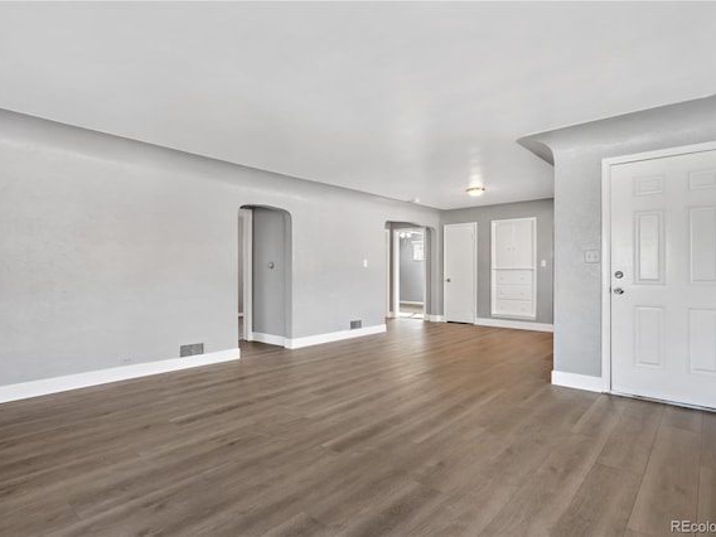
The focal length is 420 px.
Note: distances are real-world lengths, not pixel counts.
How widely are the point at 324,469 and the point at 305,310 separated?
3984 millimetres

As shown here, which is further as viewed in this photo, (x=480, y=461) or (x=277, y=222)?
(x=277, y=222)

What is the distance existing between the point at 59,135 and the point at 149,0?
2568mm

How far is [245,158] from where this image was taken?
16.0 ft

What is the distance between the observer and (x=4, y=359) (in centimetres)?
362

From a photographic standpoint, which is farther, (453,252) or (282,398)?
(453,252)

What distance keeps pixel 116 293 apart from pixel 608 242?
488 cm

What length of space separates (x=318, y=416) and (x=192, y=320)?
2.40 metres

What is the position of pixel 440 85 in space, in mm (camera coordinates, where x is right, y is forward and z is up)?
(574, 2944, 1279)

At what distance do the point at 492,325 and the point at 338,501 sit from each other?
23.3ft

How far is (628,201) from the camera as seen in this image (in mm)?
3879

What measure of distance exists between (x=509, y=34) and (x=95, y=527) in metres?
3.23

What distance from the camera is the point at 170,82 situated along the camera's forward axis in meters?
2.89

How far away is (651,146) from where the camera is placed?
12.4 ft

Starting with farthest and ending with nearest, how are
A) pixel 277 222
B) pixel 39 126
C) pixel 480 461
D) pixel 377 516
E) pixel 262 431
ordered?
1. pixel 277 222
2. pixel 39 126
3. pixel 262 431
4. pixel 480 461
5. pixel 377 516

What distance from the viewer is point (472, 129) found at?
3865 millimetres

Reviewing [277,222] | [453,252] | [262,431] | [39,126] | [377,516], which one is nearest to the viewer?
[377,516]

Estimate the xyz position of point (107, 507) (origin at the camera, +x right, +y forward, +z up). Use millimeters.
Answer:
(-1244, 2064, -1187)

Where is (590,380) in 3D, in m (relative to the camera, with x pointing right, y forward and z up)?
(2.22, 4.07, -1.07)

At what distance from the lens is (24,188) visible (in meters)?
3.73

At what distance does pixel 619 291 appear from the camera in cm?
393

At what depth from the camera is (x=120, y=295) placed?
171 inches

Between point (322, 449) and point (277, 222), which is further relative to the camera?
point (277, 222)
